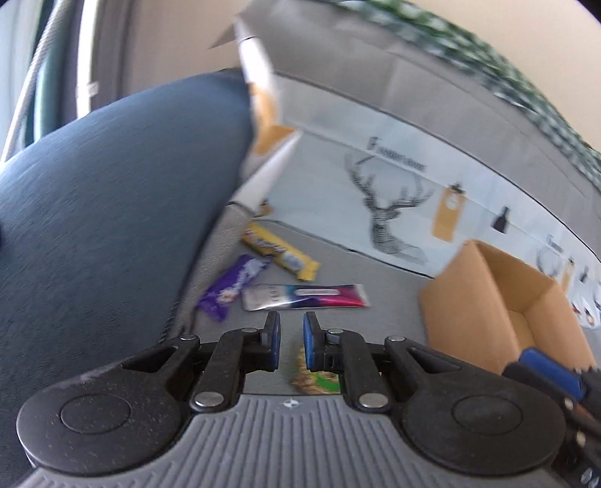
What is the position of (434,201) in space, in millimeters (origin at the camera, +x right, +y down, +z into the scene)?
(294, -103, 524)

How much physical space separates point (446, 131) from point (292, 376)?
527 mm

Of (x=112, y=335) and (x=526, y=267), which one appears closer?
(x=112, y=335)

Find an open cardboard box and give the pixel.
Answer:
(503, 304)

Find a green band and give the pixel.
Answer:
(328, 384)

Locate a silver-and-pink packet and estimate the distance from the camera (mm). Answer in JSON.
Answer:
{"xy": [304, 297], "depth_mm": 326}

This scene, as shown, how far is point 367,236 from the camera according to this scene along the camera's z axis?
0.476 meters

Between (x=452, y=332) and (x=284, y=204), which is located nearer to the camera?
(x=452, y=332)

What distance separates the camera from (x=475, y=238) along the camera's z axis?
1.807 ft

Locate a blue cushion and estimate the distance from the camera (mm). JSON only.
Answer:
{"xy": [113, 210], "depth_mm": 143}

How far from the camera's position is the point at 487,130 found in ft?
1.501

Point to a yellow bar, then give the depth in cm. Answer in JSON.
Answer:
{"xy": [280, 250], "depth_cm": 35.2}

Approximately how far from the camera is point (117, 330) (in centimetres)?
12.7

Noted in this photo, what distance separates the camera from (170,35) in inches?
21.27

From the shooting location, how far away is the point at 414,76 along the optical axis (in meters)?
0.430

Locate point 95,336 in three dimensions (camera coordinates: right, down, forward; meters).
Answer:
(-0.100, 0.043, 0.111)

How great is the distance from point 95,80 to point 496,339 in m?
0.928

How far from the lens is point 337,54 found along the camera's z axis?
41.1cm

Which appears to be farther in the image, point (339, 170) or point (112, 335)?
point (339, 170)

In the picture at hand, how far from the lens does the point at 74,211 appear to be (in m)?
0.120

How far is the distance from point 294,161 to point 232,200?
25.2cm

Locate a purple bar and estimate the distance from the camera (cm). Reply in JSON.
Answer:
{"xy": [235, 285], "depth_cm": 28.7}

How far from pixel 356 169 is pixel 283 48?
26.7 cm
